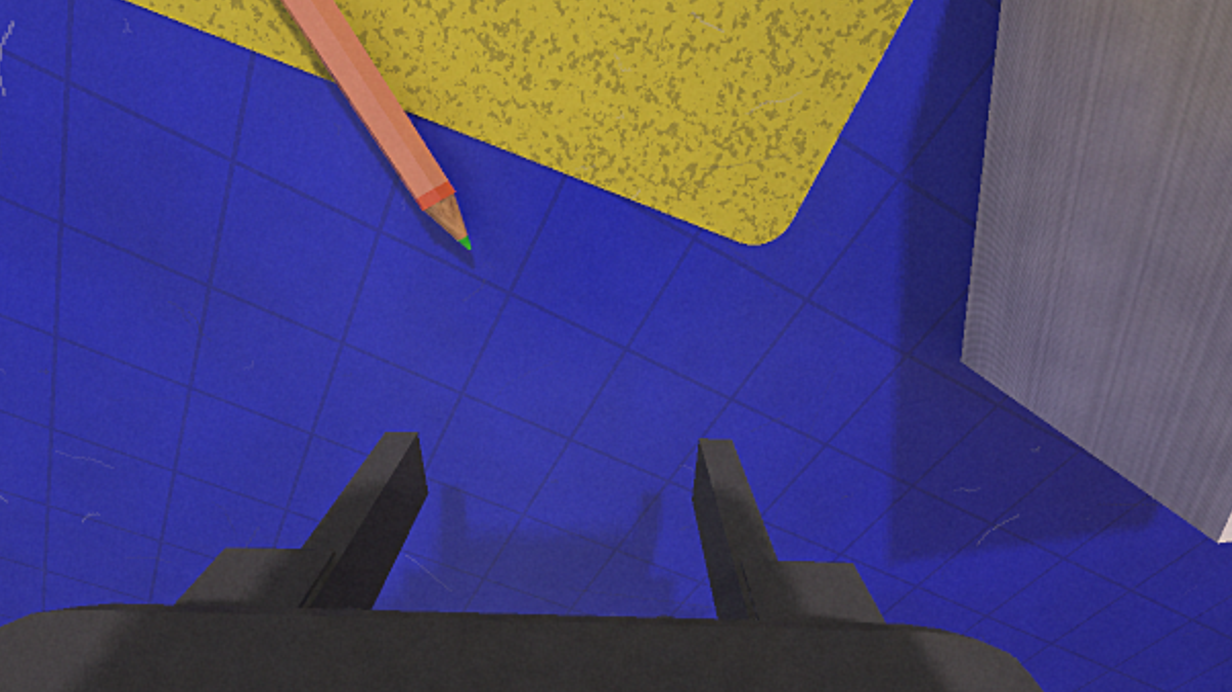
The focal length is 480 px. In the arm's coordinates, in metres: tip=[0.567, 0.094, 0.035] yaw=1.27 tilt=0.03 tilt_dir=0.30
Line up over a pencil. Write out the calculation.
Pencil: pixel (365, 91)
Spot straight below the gripper: (571, 362)
Error right in the picture ≈ -0.046 m
Error up in the picture ≈ 0.076 m
Picture right, in the arm's axes = (cos(yaw), sin(yaw)) = (cos(1.27), sin(1.27)) = (0.296, 0.955)
Picture up, in the arm's axes = (-sin(yaw), cos(yaw)) = (-0.955, 0.296)
Move = error right × picture right + error up × picture up = -0.046 × (0.296, 0.955) + 0.076 × (-0.955, 0.296) = (-0.086, -0.021) m
New position = tip + move = (0.567, 0.094) + (-0.086, -0.021) = (0.481, 0.073) m
Distance to move = √((-0.086)² + (-0.021)²) = 0.089 m
Lined up already (within 0.02 m)? 0.089 ≥ 0.02, so no
